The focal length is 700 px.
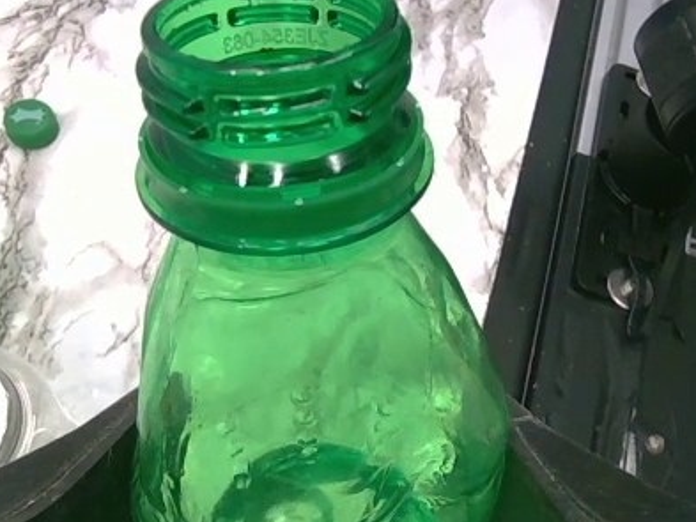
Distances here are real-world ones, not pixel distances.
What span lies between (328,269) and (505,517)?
0.050m

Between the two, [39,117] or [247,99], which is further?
[39,117]

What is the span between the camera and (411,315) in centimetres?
8.9

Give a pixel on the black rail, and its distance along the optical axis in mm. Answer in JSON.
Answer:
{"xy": [555, 138], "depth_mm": 494}

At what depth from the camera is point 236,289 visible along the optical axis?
81 mm

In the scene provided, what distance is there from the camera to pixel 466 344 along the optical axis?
9.8 cm

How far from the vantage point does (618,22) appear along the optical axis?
559mm

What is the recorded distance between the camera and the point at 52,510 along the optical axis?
8.2cm

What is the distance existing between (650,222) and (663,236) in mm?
12

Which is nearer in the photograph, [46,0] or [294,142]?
[294,142]

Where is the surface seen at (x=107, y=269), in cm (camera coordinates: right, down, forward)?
(-13.7, 0.5, 39.5)

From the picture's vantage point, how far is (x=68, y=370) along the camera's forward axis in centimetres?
36.5

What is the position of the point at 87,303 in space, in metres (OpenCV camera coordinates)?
(-0.145, 0.024, 0.384)

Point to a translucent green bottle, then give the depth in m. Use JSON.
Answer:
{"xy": [312, 404], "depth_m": 0.082}

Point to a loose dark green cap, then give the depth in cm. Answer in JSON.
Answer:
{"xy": [30, 124], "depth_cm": 41.7}

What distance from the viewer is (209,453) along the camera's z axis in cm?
8.5

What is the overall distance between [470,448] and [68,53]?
0.448m

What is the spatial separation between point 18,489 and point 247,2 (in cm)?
6.6

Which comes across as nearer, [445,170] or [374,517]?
[374,517]

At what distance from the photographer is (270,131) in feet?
0.226
